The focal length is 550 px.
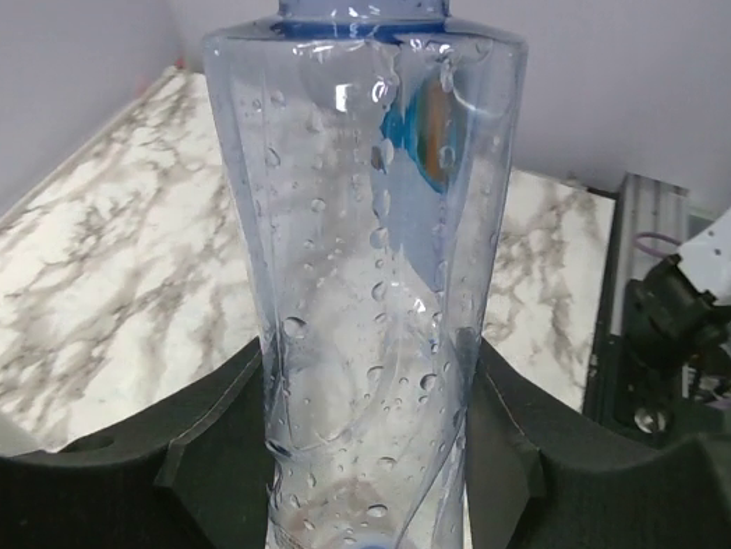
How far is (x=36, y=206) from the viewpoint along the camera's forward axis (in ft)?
2.314

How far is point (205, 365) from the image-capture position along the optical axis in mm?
580

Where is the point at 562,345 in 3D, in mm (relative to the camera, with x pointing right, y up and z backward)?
(226, -82, -615)

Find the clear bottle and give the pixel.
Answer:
(371,250)

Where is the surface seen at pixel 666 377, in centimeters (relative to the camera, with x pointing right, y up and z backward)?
(33.3, -11.4, -58.4)

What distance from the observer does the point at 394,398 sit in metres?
0.112

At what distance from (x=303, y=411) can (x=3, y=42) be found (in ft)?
2.331

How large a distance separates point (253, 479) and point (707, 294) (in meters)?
0.493

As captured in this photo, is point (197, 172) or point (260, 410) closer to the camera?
point (260, 410)

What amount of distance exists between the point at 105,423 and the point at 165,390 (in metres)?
0.060

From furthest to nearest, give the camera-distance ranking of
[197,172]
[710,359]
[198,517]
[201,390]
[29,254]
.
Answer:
[197,172] → [29,254] → [710,359] → [201,390] → [198,517]

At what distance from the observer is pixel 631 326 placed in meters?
0.594

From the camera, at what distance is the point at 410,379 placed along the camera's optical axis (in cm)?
11.1

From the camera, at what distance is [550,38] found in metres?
0.692

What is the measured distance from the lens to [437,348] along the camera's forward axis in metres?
0.110

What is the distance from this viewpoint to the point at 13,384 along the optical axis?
55.8 cm

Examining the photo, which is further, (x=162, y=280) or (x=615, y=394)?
(x=162, y=280)

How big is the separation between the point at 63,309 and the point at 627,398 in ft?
2.032
